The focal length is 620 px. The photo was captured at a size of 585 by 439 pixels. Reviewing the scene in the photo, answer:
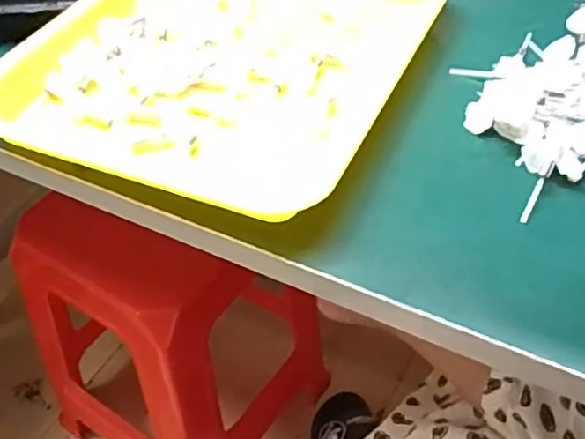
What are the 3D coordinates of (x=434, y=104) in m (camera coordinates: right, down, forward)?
(0.098, -0.078, 0.448)

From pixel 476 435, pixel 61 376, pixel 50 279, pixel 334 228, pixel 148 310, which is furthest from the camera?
pixel 61 376

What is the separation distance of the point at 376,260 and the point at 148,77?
22.7cm

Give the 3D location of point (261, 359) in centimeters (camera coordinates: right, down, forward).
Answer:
(-4.7, 20.8, 90.6)

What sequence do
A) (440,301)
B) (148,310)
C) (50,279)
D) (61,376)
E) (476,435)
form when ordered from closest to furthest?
(440,301) → (476,435) → (148,310) → (50,279) → (61,376)

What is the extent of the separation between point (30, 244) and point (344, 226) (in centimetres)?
51.7

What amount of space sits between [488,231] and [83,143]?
10.22 inches

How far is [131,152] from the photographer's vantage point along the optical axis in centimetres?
40.7

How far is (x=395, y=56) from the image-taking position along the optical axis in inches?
18.77

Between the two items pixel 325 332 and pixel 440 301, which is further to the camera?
pixel 325 332

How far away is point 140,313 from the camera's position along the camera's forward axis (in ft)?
2.17

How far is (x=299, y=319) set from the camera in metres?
0.93

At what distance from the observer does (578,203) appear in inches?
14.77

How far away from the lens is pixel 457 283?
1.090 ft

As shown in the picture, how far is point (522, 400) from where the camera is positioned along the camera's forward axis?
45.0 cm

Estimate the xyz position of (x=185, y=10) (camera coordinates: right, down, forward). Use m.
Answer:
(-0.089, -0.170, 0.527)

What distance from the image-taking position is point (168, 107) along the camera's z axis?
17.30 inches

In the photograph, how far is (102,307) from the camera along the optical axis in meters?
0.70

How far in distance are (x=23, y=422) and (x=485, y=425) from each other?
0.86m

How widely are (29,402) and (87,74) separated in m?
0.84

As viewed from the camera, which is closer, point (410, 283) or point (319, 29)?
point (410, 283)

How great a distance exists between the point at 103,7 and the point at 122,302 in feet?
1.04
